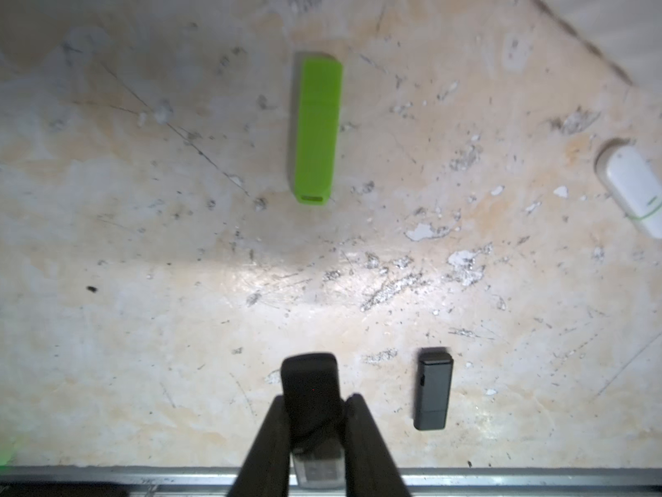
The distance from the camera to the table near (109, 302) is 15.5cm.
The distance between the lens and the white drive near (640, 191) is 14.1cm.
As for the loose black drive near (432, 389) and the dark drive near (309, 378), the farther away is the loose black drive.
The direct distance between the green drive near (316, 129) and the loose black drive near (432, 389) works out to 15.7cm.
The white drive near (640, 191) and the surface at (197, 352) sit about 25.3cm from each other.
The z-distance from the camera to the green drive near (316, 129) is 12.5cm.
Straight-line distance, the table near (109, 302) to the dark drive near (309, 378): 13.7cm.
